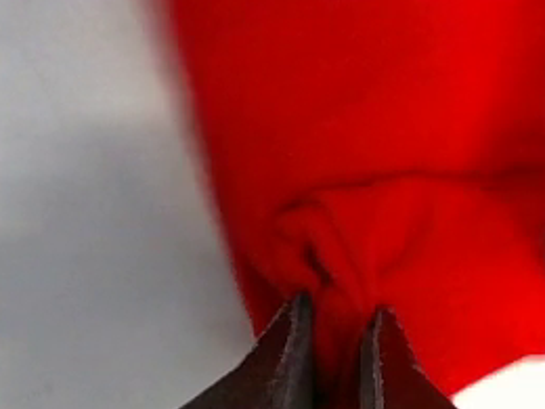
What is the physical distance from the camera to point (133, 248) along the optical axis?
0.463ft

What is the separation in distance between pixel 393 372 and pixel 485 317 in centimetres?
6.3

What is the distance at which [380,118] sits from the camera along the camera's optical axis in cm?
15.3

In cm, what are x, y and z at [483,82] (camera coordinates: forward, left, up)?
(16.3, -4.3, 2.5)

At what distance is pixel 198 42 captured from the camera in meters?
0.133

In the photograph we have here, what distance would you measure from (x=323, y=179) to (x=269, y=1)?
0.034 meters

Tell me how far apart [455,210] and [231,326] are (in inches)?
1.96

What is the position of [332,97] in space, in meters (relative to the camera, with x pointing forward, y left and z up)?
(0.147, -0.011, 0.019)

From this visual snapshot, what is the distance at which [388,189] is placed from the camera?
0.156m

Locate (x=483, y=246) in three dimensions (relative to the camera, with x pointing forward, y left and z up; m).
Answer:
(0.162, -0.043, -0.009)

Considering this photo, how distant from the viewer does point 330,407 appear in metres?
0.146

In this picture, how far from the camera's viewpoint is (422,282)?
0.156 meters

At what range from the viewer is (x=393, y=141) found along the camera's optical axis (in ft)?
0.511

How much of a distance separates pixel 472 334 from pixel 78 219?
0.265ft

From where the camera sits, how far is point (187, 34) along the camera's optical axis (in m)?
0.131

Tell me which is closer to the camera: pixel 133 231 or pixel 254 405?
pixel 254 405

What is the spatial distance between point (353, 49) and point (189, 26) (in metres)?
0.031

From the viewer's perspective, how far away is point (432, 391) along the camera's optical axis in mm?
100
